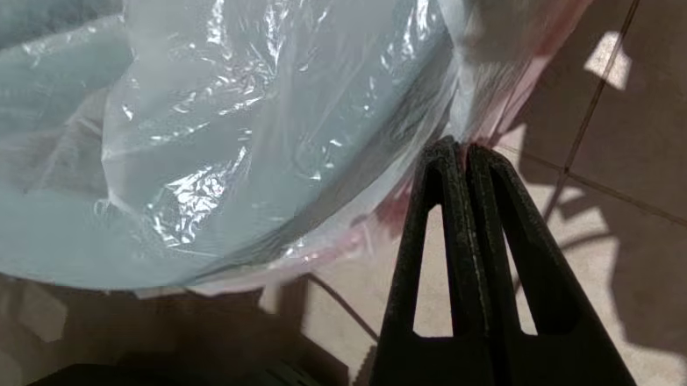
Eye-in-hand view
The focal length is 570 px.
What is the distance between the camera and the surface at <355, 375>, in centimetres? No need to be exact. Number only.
48
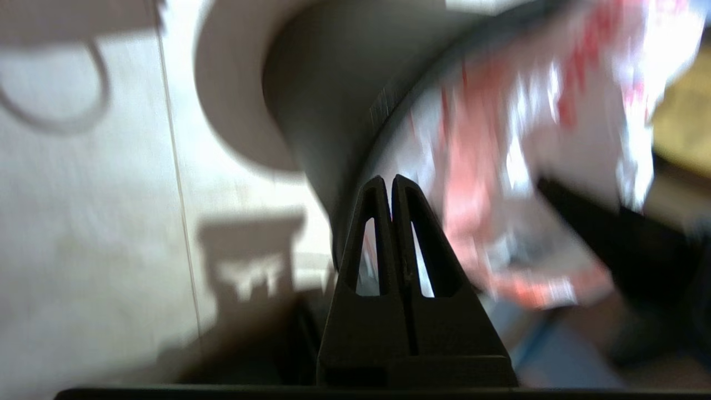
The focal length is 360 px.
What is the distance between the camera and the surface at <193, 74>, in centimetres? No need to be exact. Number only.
36
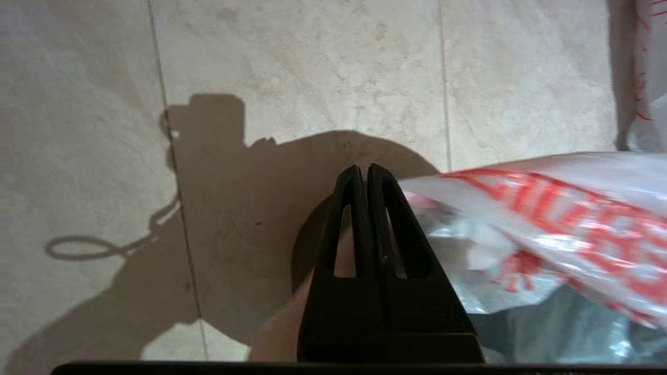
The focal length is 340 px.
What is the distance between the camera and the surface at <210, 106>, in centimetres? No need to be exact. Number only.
35
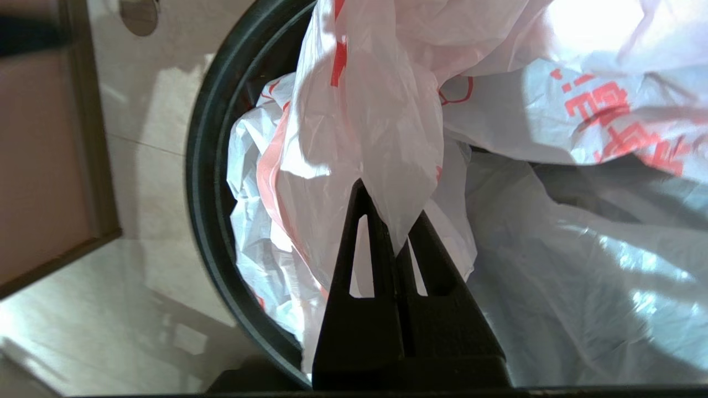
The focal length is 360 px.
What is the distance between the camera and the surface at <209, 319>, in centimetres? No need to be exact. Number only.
64
